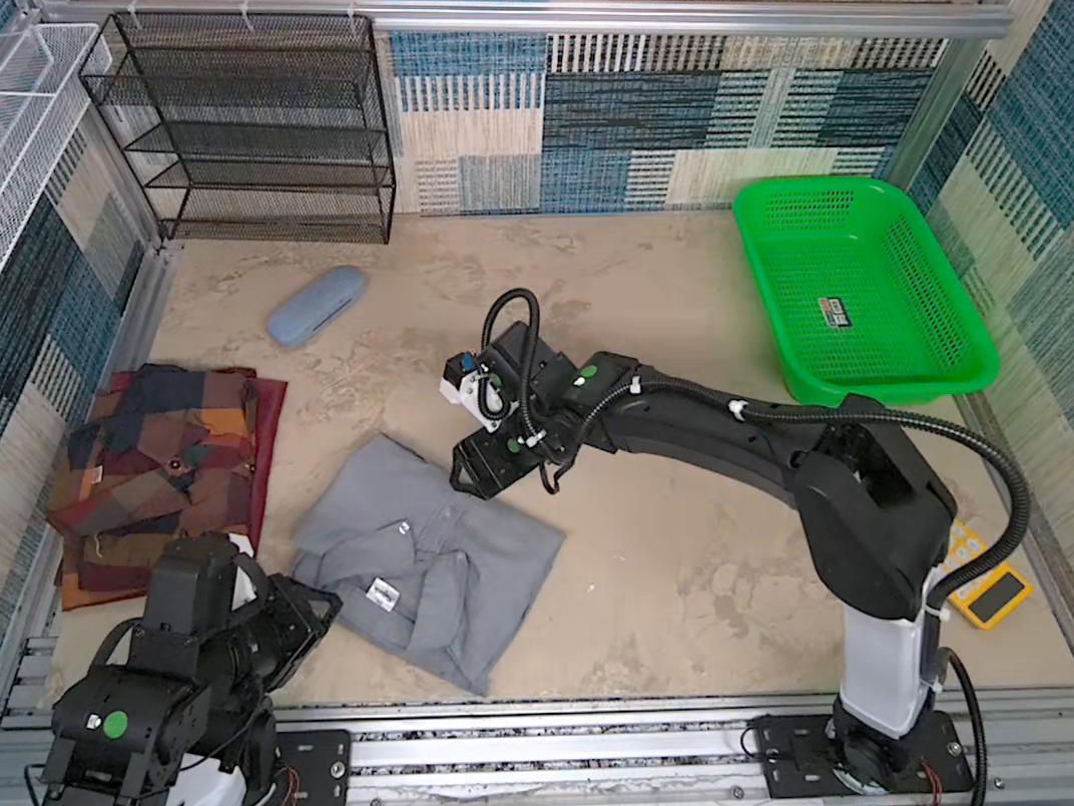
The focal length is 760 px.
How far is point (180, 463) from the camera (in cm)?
89.8
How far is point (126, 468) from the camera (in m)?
0.908
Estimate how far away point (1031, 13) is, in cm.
92.0
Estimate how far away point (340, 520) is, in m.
0.881
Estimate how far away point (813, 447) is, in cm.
51.5
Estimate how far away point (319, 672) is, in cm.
81.6
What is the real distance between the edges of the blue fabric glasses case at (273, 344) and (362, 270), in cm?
17.6
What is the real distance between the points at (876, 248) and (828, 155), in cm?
16.6
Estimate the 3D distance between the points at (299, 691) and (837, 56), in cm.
105.2
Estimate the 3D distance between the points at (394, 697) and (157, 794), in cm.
34.4
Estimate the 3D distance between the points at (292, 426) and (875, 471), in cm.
70.9
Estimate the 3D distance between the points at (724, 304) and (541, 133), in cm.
37.6
